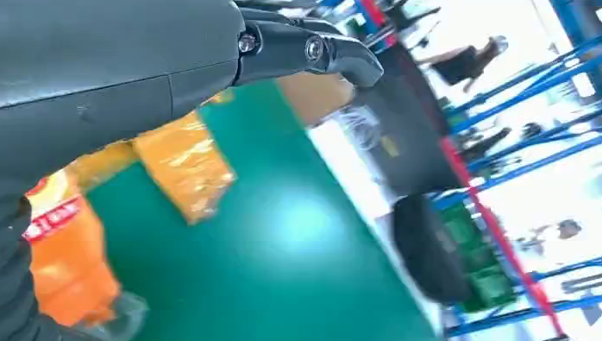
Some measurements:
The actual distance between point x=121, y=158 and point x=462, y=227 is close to 213.2 centimeters.
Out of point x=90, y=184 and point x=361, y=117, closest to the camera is point x=90, y=184.
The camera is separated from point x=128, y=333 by 28.4 centimeters.
